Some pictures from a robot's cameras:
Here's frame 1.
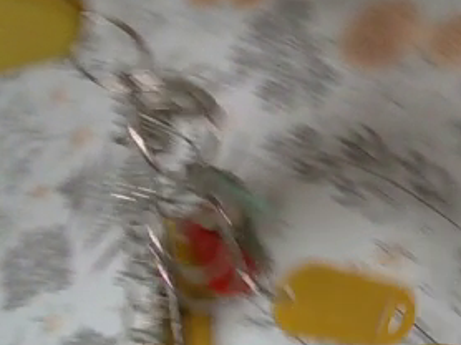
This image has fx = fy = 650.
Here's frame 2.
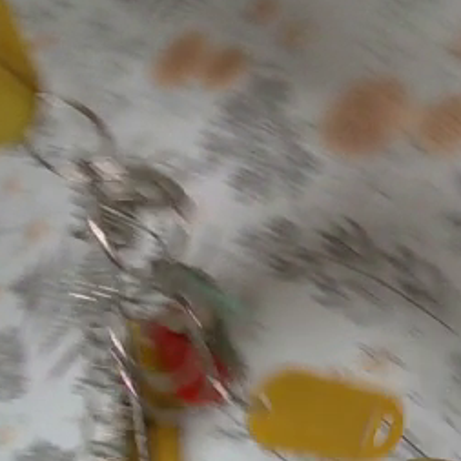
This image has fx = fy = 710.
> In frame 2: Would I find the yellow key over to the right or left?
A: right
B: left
A
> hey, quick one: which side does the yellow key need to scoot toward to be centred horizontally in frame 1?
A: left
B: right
A
